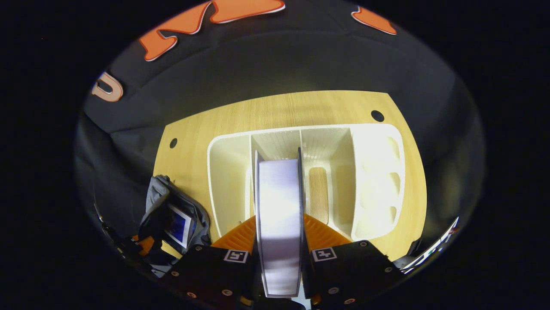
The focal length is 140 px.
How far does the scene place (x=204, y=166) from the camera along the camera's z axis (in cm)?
44.4

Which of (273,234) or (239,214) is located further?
(239,214)

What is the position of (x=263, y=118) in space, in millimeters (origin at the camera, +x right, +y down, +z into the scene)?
(-44, -154, 455)

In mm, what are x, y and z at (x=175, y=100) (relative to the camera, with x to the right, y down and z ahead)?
(-396, -254, 387)

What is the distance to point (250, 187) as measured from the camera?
1.252 feet

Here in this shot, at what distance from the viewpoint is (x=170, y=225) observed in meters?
0.348

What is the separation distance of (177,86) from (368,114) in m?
0.665

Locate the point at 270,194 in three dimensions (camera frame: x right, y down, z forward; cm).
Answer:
(-0.5, 3.6, 11.9)

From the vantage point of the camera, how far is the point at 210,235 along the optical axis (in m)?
0.358

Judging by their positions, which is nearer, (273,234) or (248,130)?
(273,234)

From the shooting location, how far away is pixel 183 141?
1.684ft

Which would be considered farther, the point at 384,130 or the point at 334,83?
the point at 334,83

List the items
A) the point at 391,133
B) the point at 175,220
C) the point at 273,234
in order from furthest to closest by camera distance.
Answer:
the point at 175,220, the point at 391,133, the point at 273,234

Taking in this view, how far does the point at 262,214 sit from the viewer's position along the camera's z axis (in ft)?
0.368

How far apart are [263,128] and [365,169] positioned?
34.0 cm

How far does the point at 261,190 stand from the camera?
12.1 cm

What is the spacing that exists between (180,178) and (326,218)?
0.541 m

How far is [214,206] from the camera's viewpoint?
0.746 ft

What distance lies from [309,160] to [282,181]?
0.772 ft

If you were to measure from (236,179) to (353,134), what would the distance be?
28.3 cm

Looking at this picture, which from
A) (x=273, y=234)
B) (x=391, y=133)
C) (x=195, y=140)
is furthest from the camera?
(x=195, y=140)

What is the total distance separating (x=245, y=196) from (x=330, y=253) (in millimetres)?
335

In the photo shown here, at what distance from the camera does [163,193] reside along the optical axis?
0.381 m
